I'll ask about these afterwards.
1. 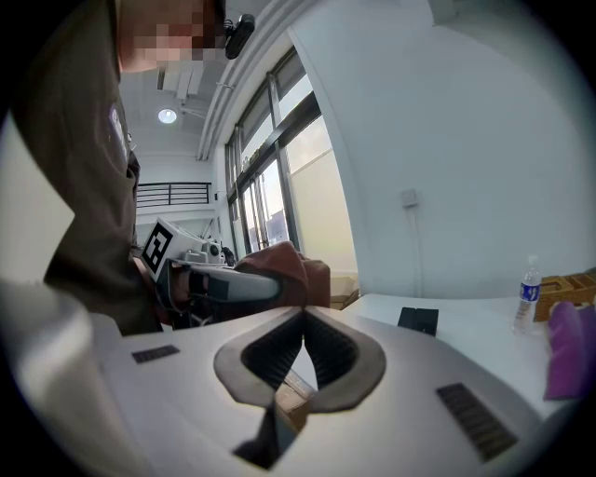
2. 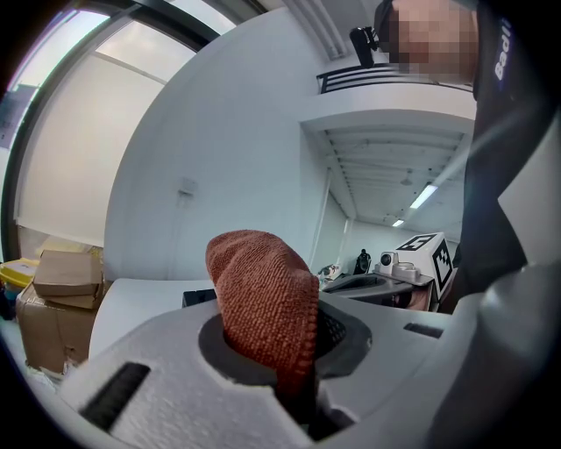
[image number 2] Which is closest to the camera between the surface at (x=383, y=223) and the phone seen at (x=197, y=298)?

The phone seen at (x=197, y=298).

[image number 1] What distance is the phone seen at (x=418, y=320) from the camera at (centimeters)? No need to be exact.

~30cm.

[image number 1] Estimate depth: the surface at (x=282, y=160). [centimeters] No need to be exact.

~172cm.

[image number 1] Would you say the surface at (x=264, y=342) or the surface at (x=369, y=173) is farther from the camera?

The surface at (x=369, y=173).

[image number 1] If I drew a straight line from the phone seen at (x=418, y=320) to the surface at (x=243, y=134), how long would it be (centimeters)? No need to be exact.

~435cm.

